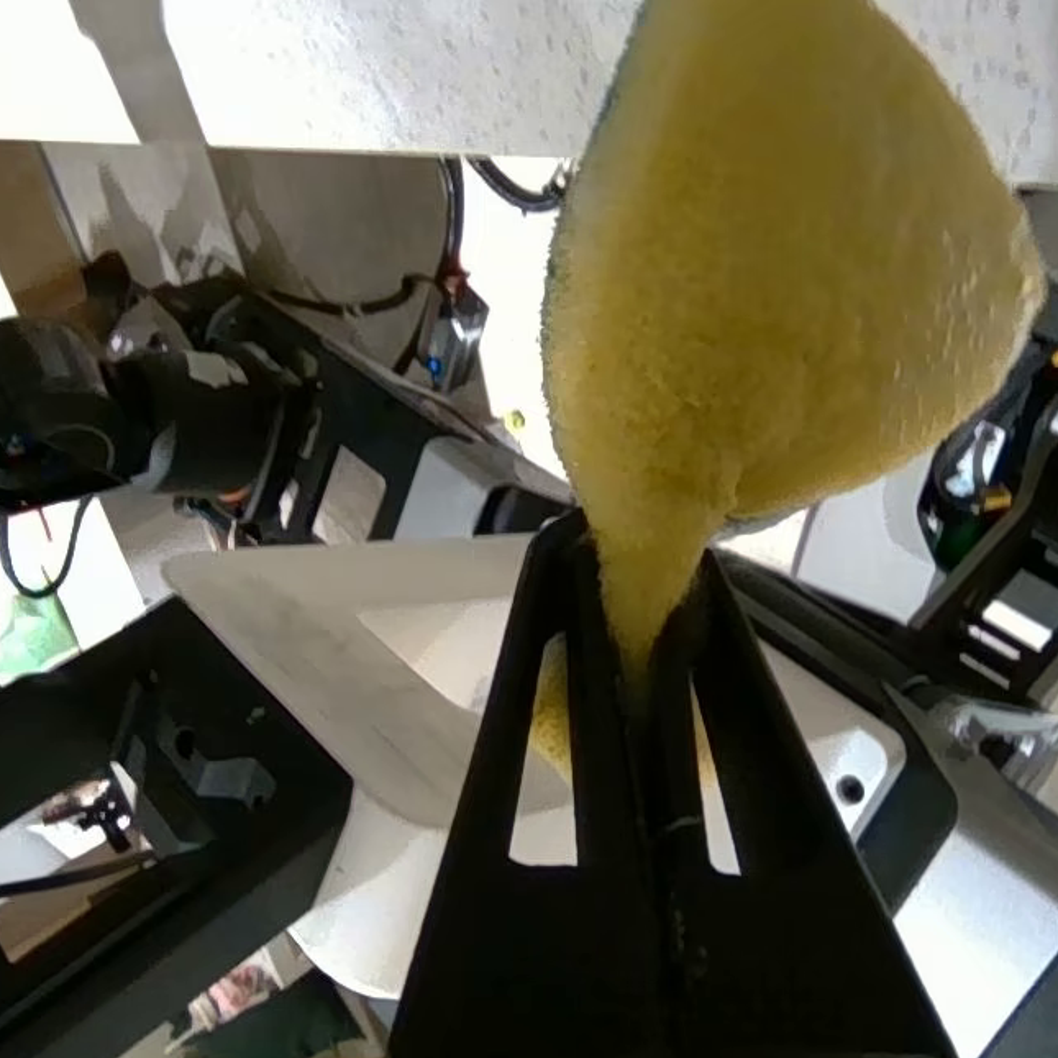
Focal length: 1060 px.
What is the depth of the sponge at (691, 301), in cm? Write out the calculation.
True span: about 5.3 cm
Endpoints: (548, 416), (952, 94)
Span in the image = sqrt((952 - 548)^2 + (416 - 94)^2) = 517 px
Depth = focal length * true span / span in the image = 1060 * 5.3 / 517 = 10.9 cm
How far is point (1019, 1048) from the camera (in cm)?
38.4
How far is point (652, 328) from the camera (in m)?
0.104
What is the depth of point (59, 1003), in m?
0.226
